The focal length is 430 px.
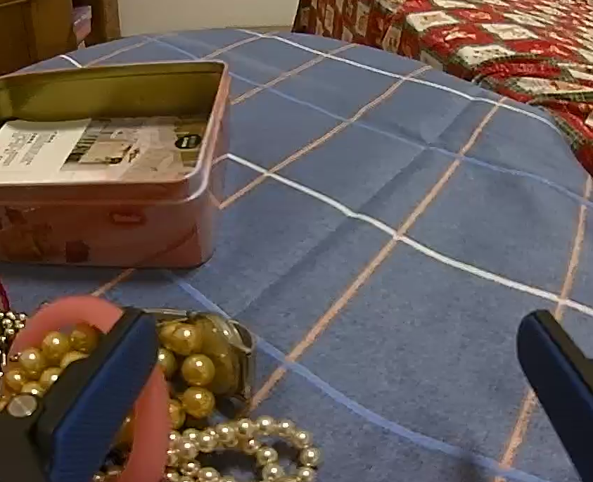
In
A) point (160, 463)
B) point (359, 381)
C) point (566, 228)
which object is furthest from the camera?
point (566, 228)

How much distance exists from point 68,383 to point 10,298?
0.445 ft

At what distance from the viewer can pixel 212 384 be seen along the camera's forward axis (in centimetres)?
13.9

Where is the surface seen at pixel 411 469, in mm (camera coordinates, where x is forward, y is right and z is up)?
(127, 36, -78)

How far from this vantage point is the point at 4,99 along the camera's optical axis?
0.276m

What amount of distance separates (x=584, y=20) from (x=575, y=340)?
3.621 ft

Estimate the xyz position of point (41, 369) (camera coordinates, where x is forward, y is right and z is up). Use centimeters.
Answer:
(12.3, -8.6, -4.5)

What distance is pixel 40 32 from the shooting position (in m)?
0.959

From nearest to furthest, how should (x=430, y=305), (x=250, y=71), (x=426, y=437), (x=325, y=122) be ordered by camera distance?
(x=426, y=437)
(x=430, y=305)
(x=325, y=122)
(x=250, y=71)

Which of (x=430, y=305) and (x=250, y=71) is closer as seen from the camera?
(x=430, y=305)

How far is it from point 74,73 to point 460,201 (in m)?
0.281

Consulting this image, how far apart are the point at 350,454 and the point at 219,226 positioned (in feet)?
0.436

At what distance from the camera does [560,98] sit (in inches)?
14.88

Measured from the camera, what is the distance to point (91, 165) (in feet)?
0.847

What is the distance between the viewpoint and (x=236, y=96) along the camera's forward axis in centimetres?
34.0

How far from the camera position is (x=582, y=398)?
7.0cm

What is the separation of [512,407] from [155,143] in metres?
0.260

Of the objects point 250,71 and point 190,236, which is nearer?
point 190,236

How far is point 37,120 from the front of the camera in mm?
296

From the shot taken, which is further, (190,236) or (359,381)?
(190,236)

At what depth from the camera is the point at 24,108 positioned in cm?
28.7

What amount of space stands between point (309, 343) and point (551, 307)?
0.110 m

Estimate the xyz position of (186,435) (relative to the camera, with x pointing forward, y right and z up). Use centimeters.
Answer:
(12.6, -3.6, -6.3)
